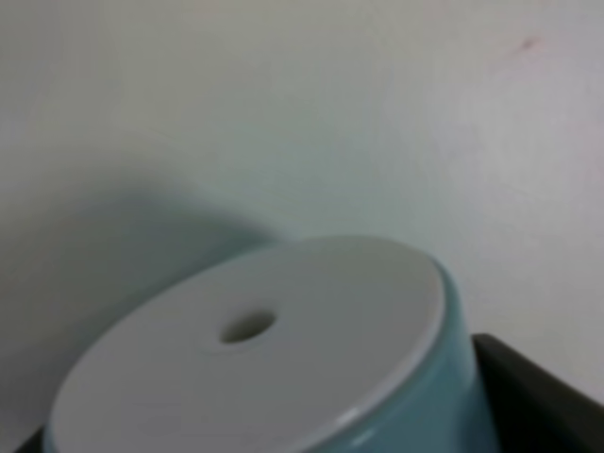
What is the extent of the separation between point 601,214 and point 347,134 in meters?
0.084

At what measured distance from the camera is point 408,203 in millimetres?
163

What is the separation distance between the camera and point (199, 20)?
0.139 metres

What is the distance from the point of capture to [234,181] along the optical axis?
5.91 inches

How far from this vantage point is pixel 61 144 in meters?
0.138

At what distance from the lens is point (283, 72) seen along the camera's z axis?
0.146 m

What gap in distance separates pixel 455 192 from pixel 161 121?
8.3 cm

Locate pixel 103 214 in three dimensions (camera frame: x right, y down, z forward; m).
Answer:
(-0.049, -0.002, 0.144)

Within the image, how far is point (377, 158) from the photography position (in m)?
0.158

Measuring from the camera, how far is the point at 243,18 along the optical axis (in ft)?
0.462

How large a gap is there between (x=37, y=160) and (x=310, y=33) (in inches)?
2.88

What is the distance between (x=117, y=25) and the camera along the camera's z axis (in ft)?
0.445

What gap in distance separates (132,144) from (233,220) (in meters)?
0.032

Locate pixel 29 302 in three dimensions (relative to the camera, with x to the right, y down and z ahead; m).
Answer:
(-0.069, 0.020, 0.147)

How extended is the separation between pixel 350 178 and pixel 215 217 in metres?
0.038

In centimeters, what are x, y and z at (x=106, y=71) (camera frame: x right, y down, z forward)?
(-4.6, -3.6, 13.7)

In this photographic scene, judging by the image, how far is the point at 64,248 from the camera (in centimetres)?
14.5

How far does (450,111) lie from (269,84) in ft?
0.167
